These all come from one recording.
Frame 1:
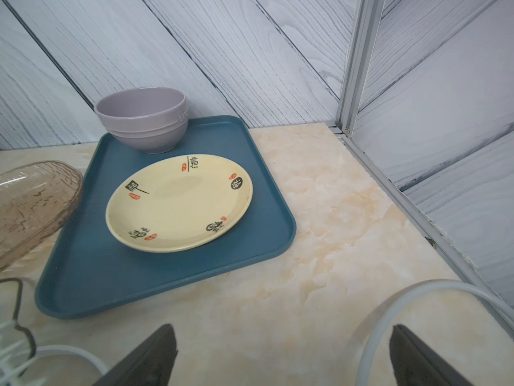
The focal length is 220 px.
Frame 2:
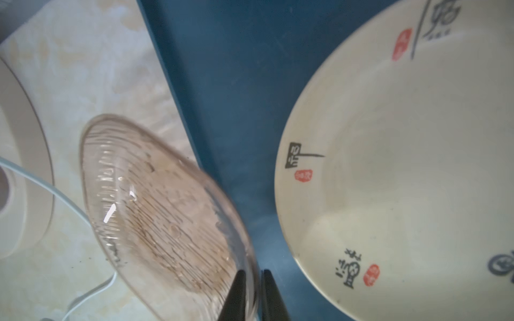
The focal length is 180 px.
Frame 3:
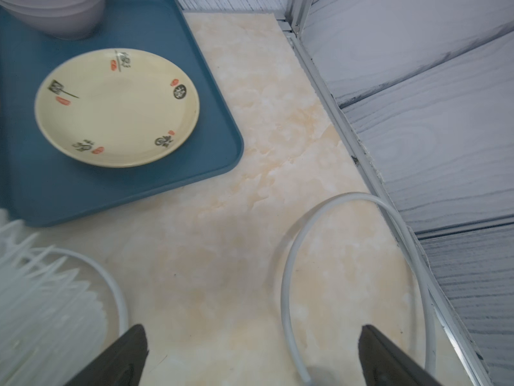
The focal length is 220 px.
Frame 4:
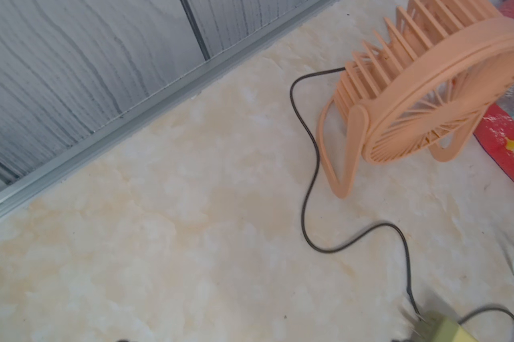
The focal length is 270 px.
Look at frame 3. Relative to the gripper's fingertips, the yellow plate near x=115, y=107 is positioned 14.3 cm left, 6.8 cm up and 17.2 cm forward.
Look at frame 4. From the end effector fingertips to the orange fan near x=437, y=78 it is 17.2 cm.
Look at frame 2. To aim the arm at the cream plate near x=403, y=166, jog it 7.2 cm right and 4.9 cm up.
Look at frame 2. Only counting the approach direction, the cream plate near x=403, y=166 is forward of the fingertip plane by 1.6 cm.
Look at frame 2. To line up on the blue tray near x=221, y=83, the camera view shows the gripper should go up.
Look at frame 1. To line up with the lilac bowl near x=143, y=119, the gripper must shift left.
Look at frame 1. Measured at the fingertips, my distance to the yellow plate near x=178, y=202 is 19.6 cm.
